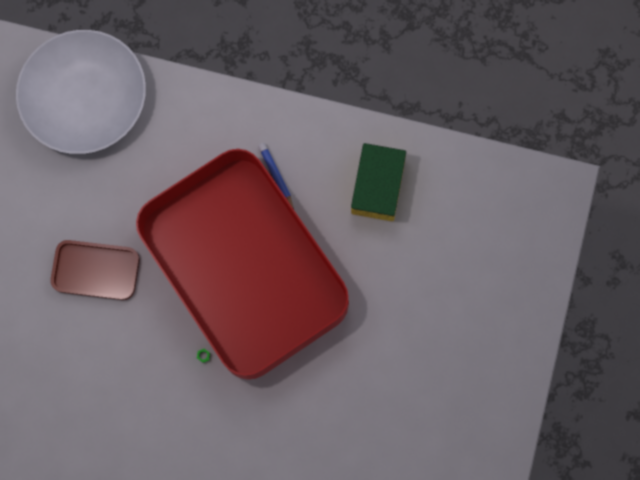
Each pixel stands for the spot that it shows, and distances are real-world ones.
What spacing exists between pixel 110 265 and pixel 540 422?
59.6cm

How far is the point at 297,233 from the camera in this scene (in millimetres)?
1644

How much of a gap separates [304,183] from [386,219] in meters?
0.121

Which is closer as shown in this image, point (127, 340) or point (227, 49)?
point (127, 340)

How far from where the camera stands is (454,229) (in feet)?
5.389

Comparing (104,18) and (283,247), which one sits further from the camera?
(104,18)

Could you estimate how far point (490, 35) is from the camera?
2.610m

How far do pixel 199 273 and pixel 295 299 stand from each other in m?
0.132

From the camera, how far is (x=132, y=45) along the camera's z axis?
262.7 centimetres

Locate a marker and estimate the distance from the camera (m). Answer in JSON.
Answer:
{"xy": [275, 172], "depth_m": 1.654}

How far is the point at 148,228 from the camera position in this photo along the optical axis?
1.651 metres

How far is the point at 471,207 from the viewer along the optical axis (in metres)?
1.648

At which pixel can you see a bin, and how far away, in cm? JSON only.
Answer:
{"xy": [243, 263], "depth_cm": 163.7}

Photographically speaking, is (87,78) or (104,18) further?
(104,18)

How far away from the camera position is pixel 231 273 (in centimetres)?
163.5

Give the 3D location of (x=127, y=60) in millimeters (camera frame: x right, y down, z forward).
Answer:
(-261, -243, 1680)

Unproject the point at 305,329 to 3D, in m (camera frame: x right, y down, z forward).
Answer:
(-0.019, 0.117, 1.616)

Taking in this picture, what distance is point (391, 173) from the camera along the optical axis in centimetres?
162.2

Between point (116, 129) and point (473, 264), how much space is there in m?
0.510
